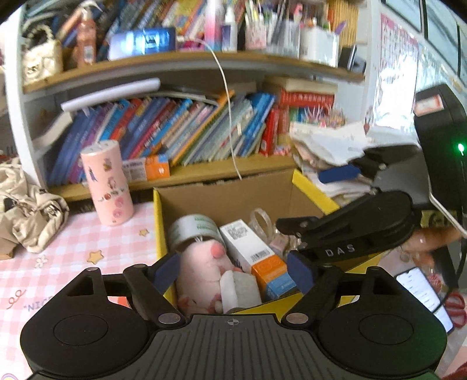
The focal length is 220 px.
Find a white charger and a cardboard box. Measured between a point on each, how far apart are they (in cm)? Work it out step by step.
White charger: pixel (242, 291), depth ≈ 22.8 cm
Cardboard box: pixel (233, 196), depth ≈ 35.1 cm
Difference in the image plane ≈ 10.8 cm
Depth difference = 35.1 - 22.8 = 12.3 cm
Distance = √(difference in the image plane² + depth difference²) = √(10.8² + 12.3²) = 16.4 cm
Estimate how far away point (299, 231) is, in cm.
17.6
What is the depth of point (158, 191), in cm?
31.0
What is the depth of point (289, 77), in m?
0.527
